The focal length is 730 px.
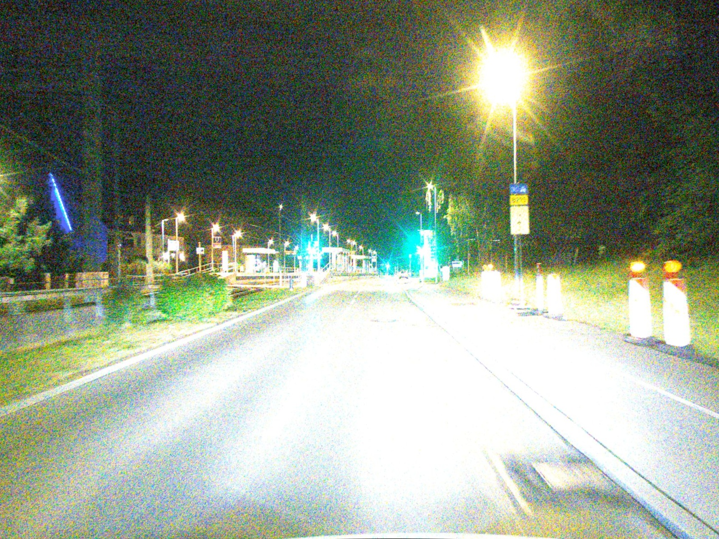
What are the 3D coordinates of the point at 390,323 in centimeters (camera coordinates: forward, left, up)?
(2079, -90, -148)

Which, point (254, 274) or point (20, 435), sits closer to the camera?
point (20, 435)

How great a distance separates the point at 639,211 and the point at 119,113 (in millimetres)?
24339

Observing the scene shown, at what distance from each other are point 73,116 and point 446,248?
61761 mm

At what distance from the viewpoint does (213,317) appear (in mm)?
20910

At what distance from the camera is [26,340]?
11929mm

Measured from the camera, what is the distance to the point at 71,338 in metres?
13.6

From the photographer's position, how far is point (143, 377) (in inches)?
407

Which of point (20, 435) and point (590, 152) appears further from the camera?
point (590, 152)

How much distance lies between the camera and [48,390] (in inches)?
342

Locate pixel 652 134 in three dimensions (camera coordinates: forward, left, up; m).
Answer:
(30.86, -12.70, 5.60)

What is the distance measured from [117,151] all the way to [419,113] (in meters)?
29.5

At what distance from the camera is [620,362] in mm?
10958

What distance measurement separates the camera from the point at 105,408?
813 centimetres

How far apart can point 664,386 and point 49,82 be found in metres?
13.7

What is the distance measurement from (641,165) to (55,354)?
26525mm

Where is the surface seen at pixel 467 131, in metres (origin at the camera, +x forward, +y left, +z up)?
(40.01, -6.00, 7.28)

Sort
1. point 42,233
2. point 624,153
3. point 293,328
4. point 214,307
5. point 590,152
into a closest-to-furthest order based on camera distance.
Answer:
1. point 293,328
2. point 214,307
3. point 624,153
4. point 590,152
5. point 42,233

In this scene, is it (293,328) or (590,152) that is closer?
(293,328)

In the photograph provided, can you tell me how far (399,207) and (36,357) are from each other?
66884mm

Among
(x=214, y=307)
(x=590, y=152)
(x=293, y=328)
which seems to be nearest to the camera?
(x=293, y=328)

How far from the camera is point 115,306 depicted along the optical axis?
51.4 feet

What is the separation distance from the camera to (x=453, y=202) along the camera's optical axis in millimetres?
62729
